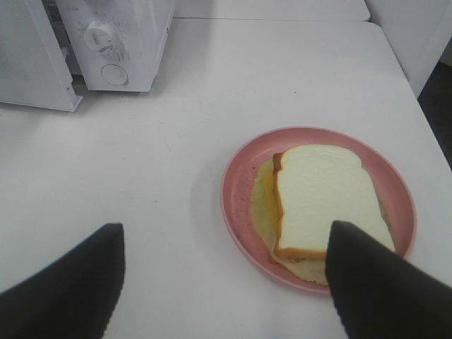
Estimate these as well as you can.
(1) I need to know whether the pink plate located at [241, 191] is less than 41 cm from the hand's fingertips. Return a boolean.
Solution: True
